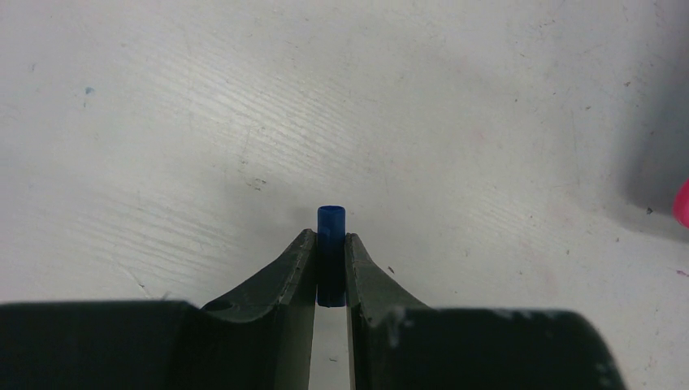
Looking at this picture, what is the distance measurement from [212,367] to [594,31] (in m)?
0.273

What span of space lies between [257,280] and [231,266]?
0.096 metres

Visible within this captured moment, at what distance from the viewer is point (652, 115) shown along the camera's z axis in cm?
22.8

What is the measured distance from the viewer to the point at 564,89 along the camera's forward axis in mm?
213

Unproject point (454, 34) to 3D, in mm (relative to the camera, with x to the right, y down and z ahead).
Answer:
(63, -92, 195)

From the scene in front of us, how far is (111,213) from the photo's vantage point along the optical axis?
165 mm

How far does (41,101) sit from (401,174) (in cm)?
17.5

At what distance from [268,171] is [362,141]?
0.052 metres

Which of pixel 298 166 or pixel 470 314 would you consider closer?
pixel 470 314

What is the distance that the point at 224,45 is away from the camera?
0.559ft

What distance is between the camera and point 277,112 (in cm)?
17.8

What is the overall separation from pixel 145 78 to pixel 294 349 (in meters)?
0.150

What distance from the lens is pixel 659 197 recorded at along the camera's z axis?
23.5cm

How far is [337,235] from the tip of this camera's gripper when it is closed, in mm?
17

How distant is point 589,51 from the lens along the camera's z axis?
21.5cm

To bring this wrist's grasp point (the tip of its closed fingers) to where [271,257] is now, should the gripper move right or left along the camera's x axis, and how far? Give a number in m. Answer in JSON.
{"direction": "left", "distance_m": 0.032}

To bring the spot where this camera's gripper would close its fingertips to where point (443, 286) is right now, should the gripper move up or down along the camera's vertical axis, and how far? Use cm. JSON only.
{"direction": "down", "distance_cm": 3.4}

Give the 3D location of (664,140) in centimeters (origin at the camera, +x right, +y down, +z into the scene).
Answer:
(21.5, -3.9, 23.2)

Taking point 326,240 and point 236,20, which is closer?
point 326,240

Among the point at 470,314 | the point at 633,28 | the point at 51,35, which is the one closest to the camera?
the point at 470,314

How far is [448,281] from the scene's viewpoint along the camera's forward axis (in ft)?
0.675

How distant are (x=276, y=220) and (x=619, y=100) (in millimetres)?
228

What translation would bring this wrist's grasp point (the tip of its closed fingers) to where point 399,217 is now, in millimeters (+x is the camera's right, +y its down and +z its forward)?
(37, -7, 47)

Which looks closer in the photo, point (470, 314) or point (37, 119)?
point (470, 314)

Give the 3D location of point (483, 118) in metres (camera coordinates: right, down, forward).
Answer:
(0.081, -0.047, 0.203)

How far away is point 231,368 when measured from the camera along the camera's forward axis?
0.047 m

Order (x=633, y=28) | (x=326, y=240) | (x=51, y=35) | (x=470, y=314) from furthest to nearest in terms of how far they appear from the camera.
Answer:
(x=633, y=28), (x=51, y=35), (x=326, y=240), (x=470, y=314)
